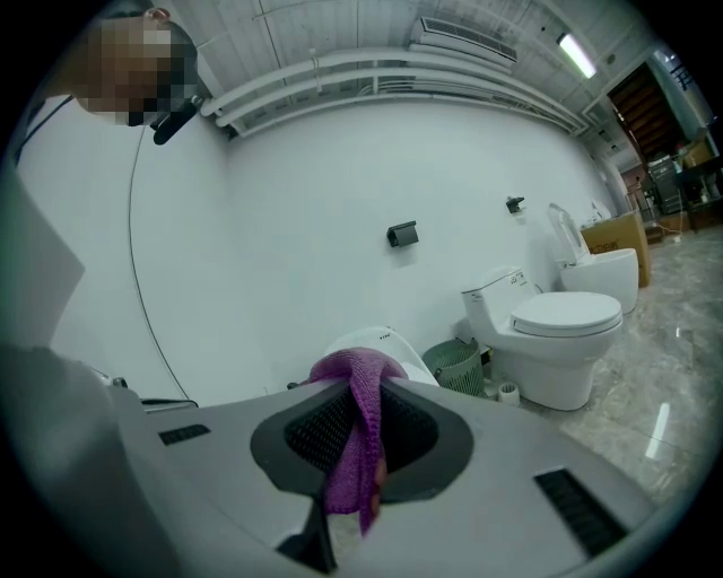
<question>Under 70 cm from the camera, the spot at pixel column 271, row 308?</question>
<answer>Nope</answer>
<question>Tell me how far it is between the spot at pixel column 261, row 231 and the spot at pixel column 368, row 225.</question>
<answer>76.4 cm</answer>
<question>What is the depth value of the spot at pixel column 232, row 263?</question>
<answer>99.6 cm</answer>
